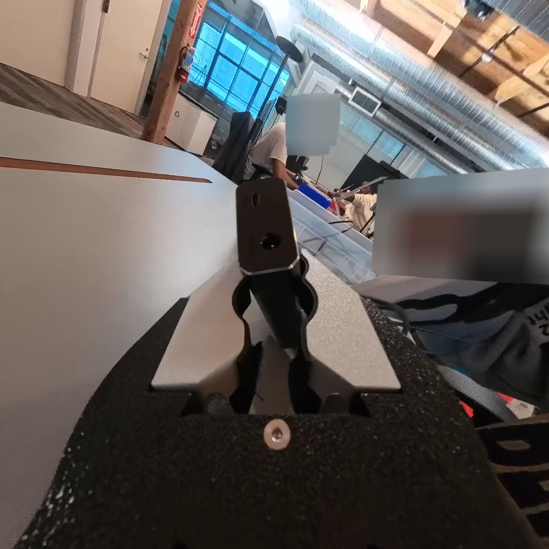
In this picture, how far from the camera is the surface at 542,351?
6.9 in
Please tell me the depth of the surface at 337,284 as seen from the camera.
4.0 in
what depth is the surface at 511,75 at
133.6 in
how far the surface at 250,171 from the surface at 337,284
84.4 in
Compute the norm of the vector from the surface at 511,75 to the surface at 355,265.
211.7 in
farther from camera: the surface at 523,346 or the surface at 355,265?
the surface at 355,265
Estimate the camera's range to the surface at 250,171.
79.9 in
